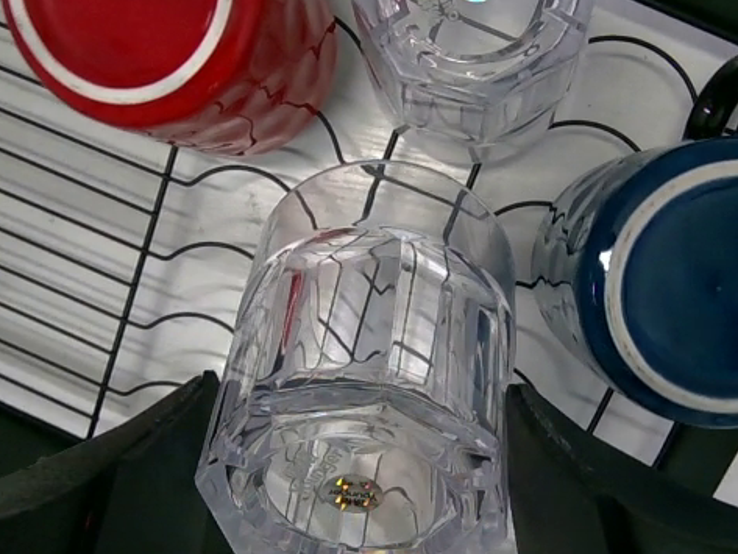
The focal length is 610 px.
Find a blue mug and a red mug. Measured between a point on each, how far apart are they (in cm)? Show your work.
Blue mug: at (709, 269), depth ~ 16.9 cm
Red mug: at (192, 44), depth ~ 17.1 cm
Gap across the image ~ 15.8 cm
Depth gap = 17.1 - 16.9 = 0.2 cm
Total distance = sqrt(gap across the image**2 + depth gap**2) = sqrt(15.8**2 + 0.2**2) = 15.8 cm
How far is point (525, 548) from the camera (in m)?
0.116
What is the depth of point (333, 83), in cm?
26.2
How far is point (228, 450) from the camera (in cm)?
12.0
